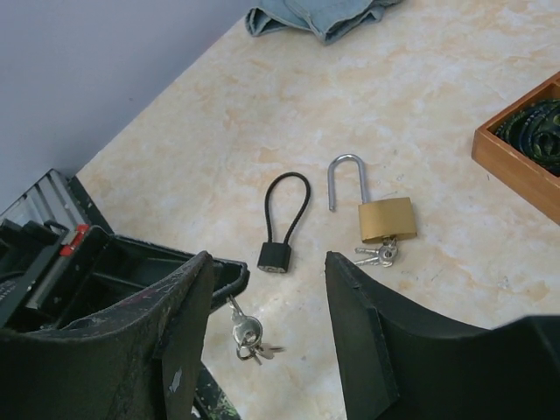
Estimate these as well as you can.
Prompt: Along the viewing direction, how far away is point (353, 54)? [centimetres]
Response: Approximately 53 centimetres.

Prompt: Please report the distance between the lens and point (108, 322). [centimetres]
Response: That's 8 centimetres.

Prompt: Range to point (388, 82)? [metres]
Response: That's 0.48 metres.

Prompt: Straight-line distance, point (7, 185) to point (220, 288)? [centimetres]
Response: Around 69 centimetres, point to point.

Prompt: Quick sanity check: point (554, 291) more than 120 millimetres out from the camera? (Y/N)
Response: Y

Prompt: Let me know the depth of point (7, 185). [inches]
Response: 26 inches, roughly.

